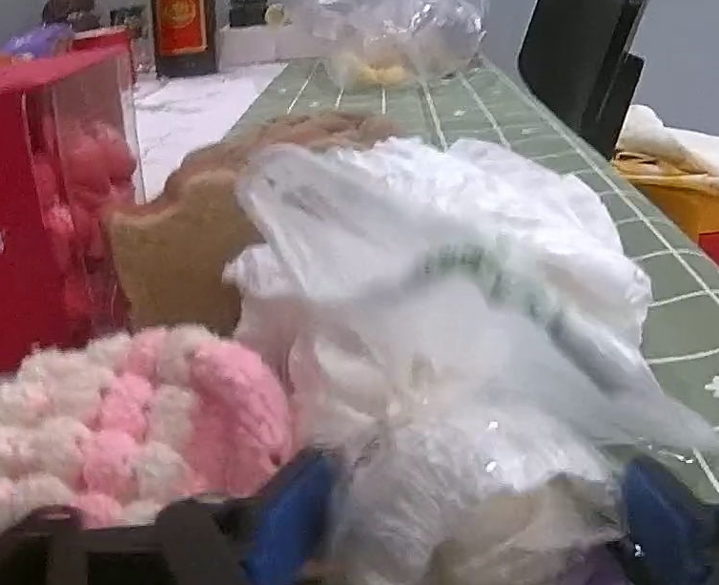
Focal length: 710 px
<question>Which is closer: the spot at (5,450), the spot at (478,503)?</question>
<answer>spot at (478,503)</answer>
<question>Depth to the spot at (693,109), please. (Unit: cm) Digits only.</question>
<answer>121.6</answer>
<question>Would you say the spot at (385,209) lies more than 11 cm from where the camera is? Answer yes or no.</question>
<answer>yes</answer>
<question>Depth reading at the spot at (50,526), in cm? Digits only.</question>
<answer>8.6</answer>
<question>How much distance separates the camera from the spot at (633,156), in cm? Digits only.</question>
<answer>99.1</answer>
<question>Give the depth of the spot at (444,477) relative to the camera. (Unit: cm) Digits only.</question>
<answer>11.1</answer>
